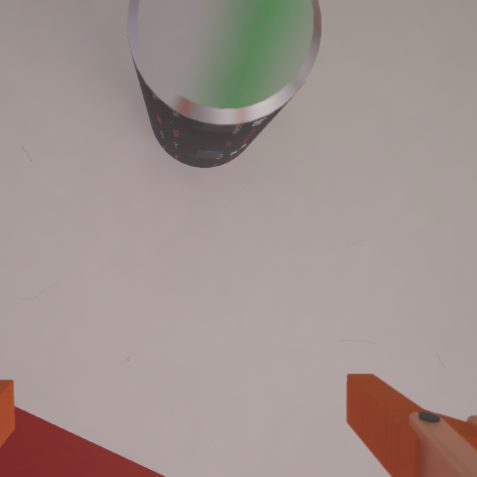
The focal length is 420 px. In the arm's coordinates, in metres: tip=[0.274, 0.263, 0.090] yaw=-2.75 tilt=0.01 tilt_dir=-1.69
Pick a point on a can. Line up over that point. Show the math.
Can: at (220, 70)
Where the gripper would land: (180, 312)
Offset right in the picture ≈ 0.013 m
Offset up in the picture ≈ 0.107 m
Picture right, in the arm's axes = (cos(yaw), sin(yaw)) = (cos(-2.75), sin(-2.75)) = (-0.924, -0.382)
Picture up, in the arm's axes = (-sin(yaw), cos(yaw)) = (0.382, -0.924)
Move = offset right * picture right + offset up * picture up = 0.013 * (-0.924, -0.382) + 0.107 * (0.382, -0.924) = (0.029, -0.104) m
Target = tip + move = (0.274, 0.263) + (0.029, -0.104) = (0.303, 0.159) m
Distance to move = sqrt(0.029^2 + (-0.104)^2) = 0.108 m
Lined up before the move (within 0.02 m)? 0.108 >= 0.02, so no
